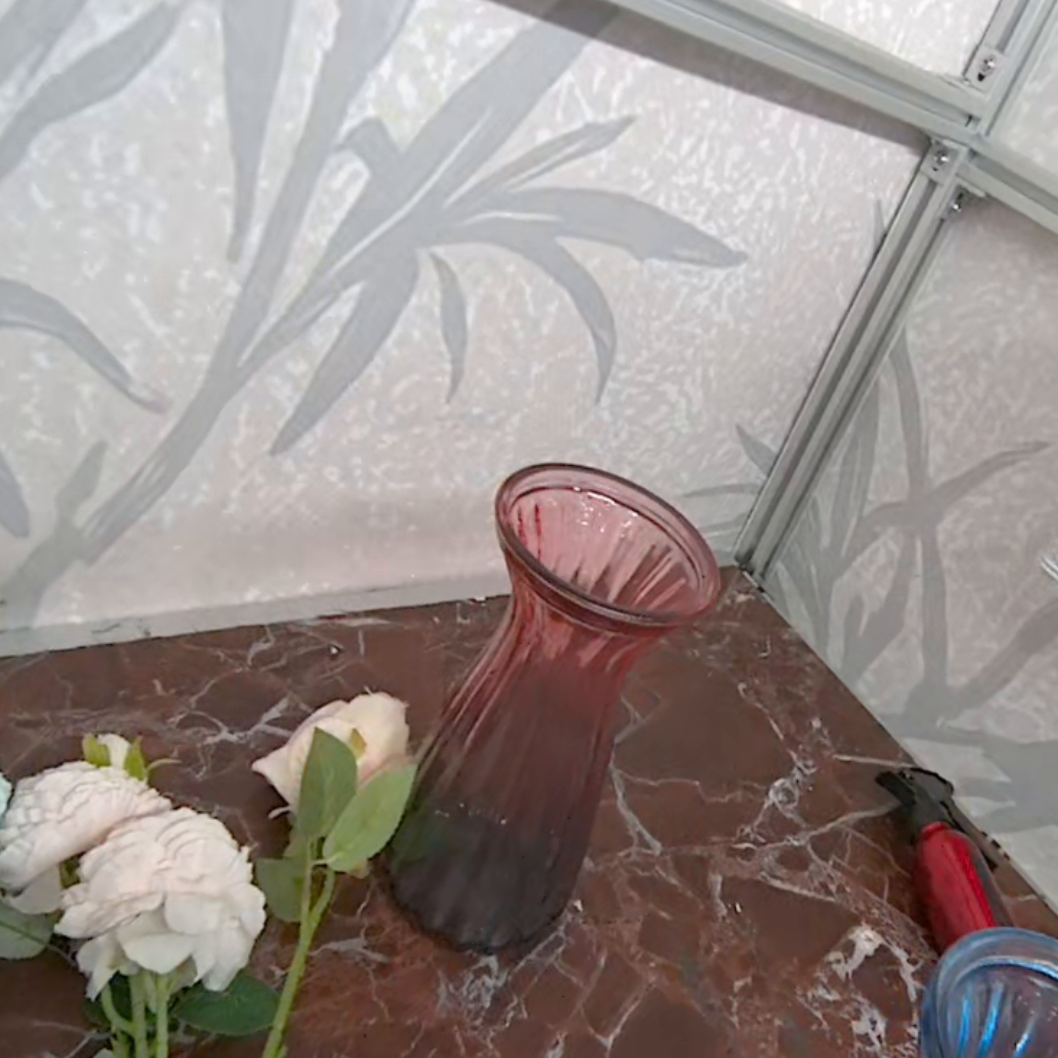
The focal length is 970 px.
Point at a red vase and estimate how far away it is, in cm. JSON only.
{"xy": [608, 556], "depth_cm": 44.3}
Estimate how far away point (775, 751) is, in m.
0.71
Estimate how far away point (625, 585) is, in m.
0.44
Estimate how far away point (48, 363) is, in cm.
47.8
